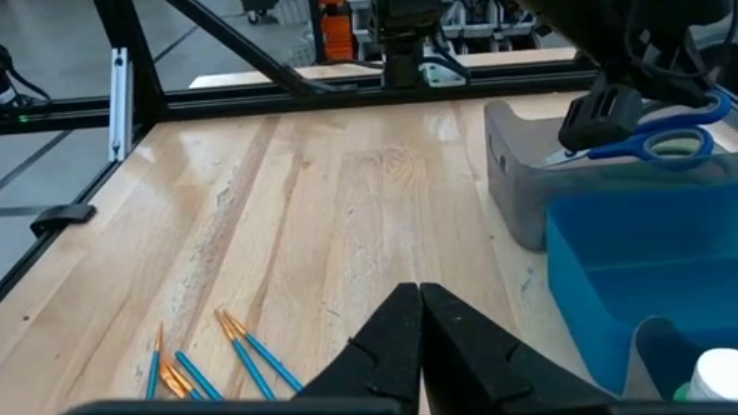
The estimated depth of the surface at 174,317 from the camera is 369 millimetres.
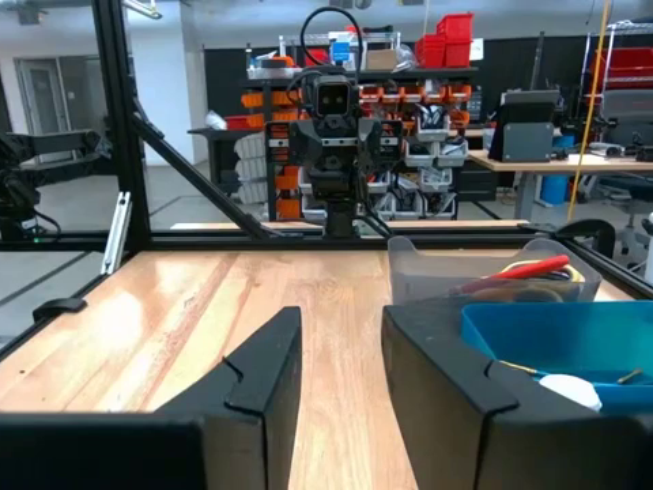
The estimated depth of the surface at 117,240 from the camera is 696 millimetres.
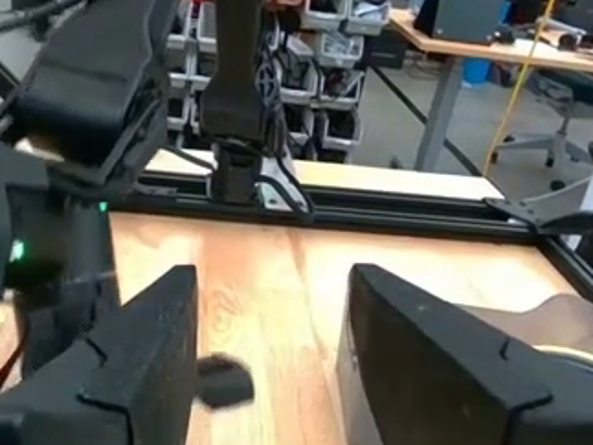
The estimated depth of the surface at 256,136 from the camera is 611 millimetres.
